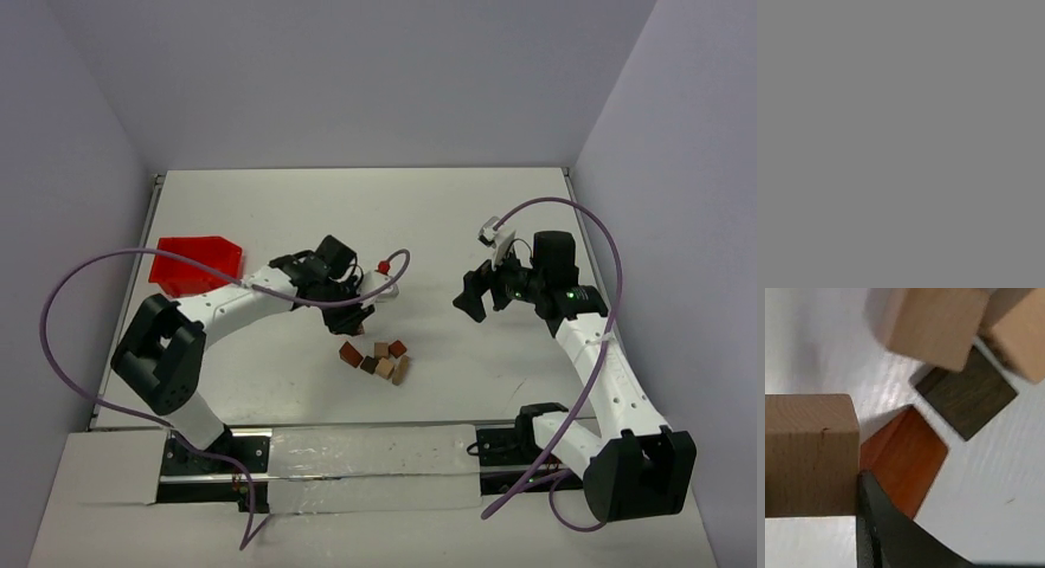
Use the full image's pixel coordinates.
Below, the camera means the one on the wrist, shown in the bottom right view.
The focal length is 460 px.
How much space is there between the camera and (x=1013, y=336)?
0.574 feet

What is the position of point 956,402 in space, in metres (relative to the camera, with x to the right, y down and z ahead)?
(0.021, -0.011, 0.195)

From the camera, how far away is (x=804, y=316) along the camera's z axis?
18.4cm

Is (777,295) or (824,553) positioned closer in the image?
(777,295)

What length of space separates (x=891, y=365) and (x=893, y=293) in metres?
0.032

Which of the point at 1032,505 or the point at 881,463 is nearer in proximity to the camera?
the point at 881,463

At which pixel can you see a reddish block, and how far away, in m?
(905, 459), 0.194 m

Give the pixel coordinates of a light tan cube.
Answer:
(805, 451)

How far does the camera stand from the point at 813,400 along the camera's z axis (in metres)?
0.145

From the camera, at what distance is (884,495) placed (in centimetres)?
11.8

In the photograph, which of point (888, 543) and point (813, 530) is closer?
point (888, 543)

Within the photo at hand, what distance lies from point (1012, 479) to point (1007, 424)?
0.028 metres

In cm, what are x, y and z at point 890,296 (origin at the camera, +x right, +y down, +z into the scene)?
(-0.6, -5.1, 18.0)

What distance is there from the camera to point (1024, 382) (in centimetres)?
21.4

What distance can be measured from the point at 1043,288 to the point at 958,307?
3.1cm

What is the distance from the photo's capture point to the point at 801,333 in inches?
7.33

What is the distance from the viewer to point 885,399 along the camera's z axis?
20.3 centimetres

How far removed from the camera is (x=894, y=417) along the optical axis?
0.678ft
